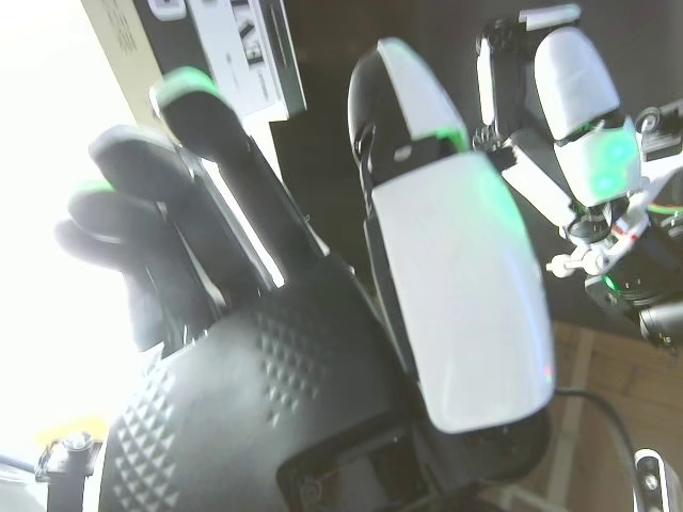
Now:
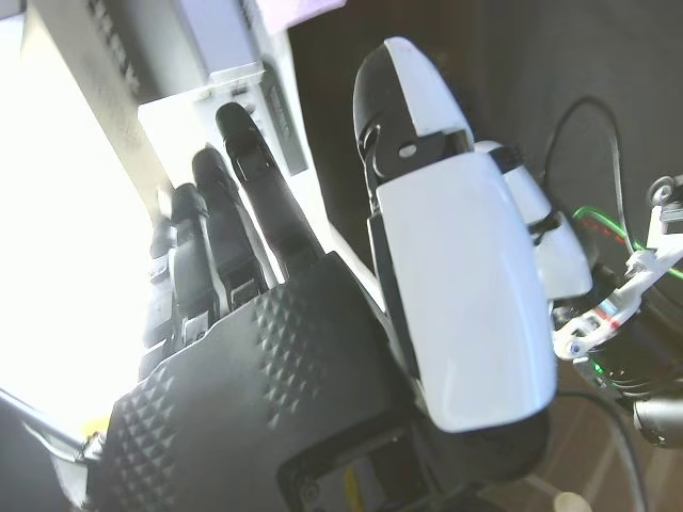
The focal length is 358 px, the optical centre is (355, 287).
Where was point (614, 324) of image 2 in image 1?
[633, 236]
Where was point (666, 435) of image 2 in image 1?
[672, 335]
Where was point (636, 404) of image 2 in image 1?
[642, 313]
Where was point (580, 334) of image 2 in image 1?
[602, 250]
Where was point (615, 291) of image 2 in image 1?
[625, 211]
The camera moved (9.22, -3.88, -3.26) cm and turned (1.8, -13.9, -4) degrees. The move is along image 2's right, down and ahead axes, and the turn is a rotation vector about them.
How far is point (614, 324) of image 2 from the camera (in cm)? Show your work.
Match in image 1: (633, 236)
Lens distortion: too large to triangulate
Depth by eye ≈ 23.9 cm
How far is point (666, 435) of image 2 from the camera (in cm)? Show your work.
Match in image 1: (672, 335)
Lens distortion: too large to triangulate
Depth by eye ≈ 23.7 cm
